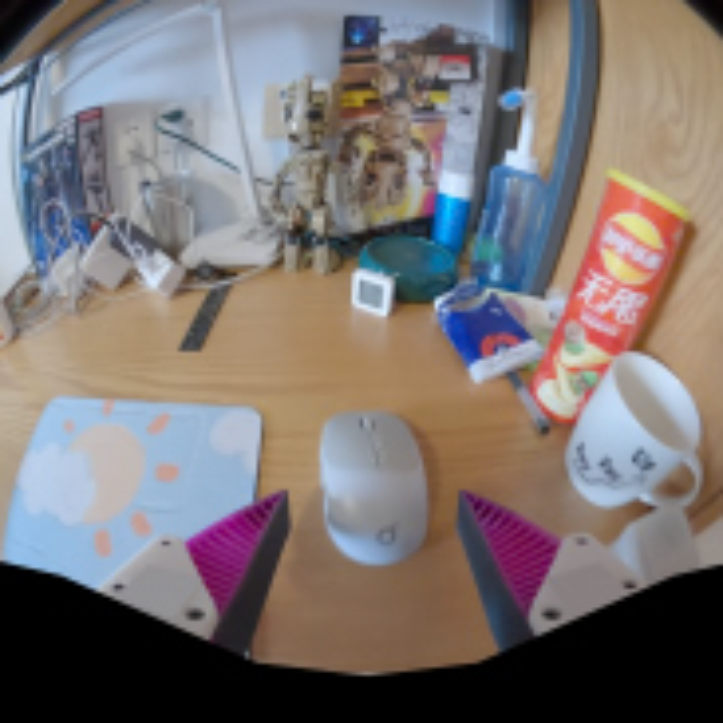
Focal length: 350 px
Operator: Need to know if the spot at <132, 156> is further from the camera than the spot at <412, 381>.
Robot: yes
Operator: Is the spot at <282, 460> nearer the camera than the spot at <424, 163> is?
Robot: yes
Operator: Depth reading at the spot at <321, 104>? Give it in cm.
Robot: 30.9 cm
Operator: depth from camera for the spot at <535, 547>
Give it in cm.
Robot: 9.2 cm
